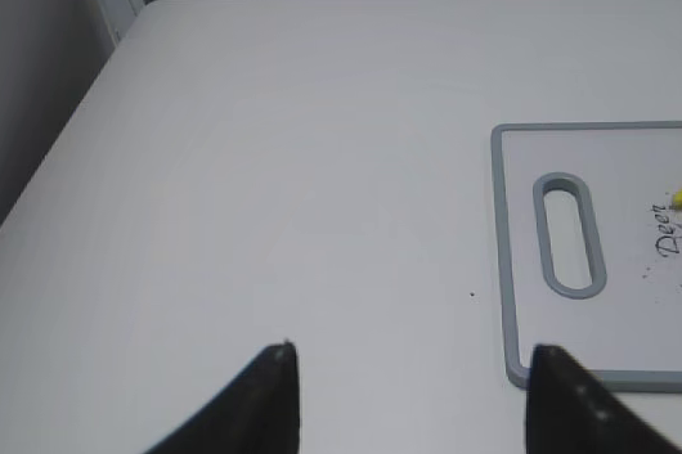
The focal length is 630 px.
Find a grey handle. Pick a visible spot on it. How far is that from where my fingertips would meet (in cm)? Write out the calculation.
Where the fingertips would meet: at (412, 395), depth ~ 12.0 cm
Grey handle: at (565, 181), depth ~ 46.9 cm
Ahead = object depth - fingertip depth = 46.9 - 12.0 = 34.9 cm
Right of the fingertips ~ 12.0 cm
Down from the fingertips ~ -6.4 cm
Straight-line distance = sqrt(ahead**2 + right**2 + down**2) = sqrt(34.9**2 + 12.0**2 + (-6.4)**2) = 37.5 cm
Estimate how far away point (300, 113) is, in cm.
55.9
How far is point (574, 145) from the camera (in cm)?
49.4
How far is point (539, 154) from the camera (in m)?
0.49
